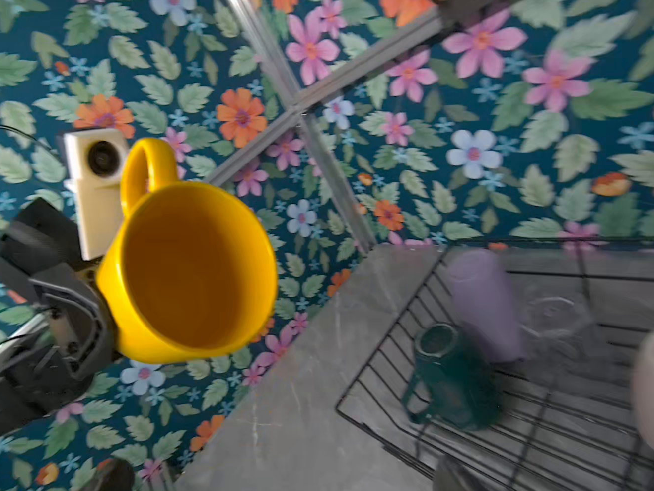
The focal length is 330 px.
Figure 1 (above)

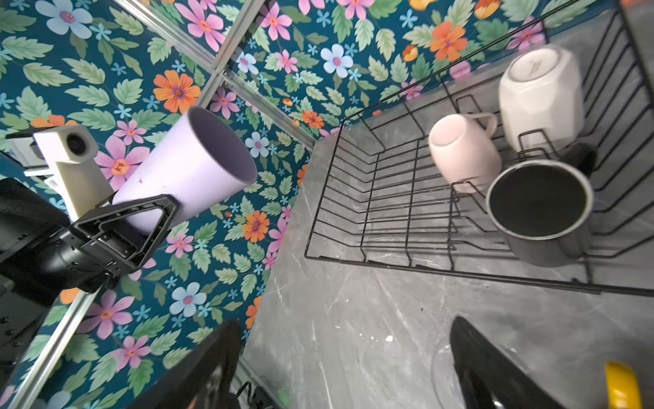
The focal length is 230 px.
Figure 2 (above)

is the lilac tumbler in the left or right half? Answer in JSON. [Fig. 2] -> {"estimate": "left"}
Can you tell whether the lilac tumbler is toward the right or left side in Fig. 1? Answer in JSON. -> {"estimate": "right"}
